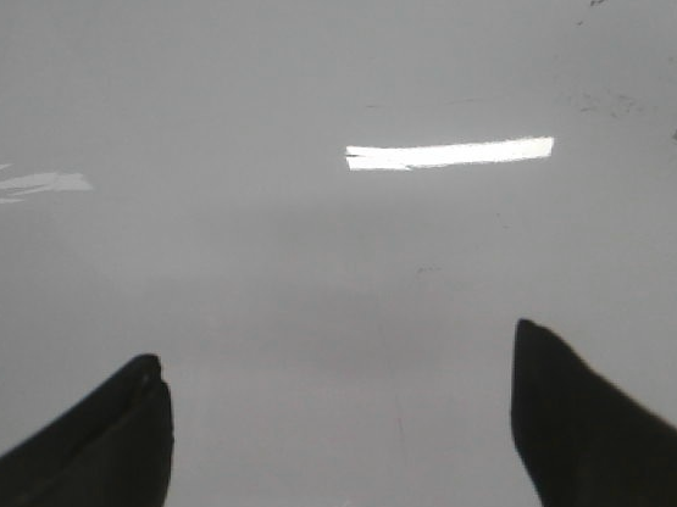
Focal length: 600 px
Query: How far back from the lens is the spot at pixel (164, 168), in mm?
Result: Around 372 millimetres.
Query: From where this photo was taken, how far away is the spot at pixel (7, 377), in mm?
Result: About 402 millimetres from the camera.
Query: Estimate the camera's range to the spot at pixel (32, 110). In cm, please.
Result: Close to 37.6 centimetres.
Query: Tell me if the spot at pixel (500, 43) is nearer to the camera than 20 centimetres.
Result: No
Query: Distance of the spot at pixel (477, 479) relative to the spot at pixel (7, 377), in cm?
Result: The distance is about 30.9 centimetres.
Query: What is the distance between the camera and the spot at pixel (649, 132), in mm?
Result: Close to 341 millimetres.
